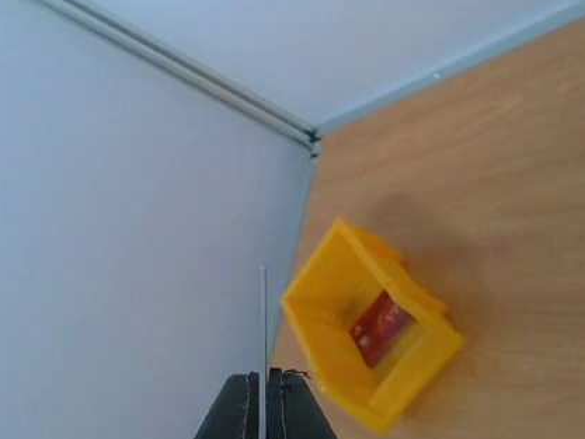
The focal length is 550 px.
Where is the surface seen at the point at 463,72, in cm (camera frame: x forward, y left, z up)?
(63.7, -19.5, 16.8)

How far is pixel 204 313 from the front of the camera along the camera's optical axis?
0.772 m

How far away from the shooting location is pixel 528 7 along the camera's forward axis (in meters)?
0.570

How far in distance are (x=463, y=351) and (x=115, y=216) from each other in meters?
0.459

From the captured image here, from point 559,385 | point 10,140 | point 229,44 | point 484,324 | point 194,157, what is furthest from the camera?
point 194,157

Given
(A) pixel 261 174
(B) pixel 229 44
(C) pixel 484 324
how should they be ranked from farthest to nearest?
1. (A) pixel 261 174
2. (B) pixel 229 44
3. (C) pixel 484 324

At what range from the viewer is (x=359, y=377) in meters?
0.547

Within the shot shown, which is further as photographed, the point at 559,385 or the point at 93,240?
the point at 93,240

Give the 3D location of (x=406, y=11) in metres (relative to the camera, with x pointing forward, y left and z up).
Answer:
(0.612, -0.125, 0.230)

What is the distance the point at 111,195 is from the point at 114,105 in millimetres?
125

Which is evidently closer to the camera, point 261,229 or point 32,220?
point 32,220

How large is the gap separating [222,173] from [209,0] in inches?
10.00

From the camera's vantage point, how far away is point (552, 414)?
41.4 centimetres

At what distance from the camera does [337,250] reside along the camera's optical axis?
59.6 centimetres

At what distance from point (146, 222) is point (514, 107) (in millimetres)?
471

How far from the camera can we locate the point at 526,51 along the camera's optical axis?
570 mm

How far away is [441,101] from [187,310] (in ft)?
1.398

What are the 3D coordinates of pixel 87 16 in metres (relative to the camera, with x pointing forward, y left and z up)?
(0.714, 0.273, 0.272)

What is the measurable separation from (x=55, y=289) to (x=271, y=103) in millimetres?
421

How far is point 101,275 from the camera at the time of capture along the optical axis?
0.695m

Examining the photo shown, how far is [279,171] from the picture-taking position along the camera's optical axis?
885mm

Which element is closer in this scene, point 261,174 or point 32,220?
point 32,220

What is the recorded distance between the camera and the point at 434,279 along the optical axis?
0.555 m
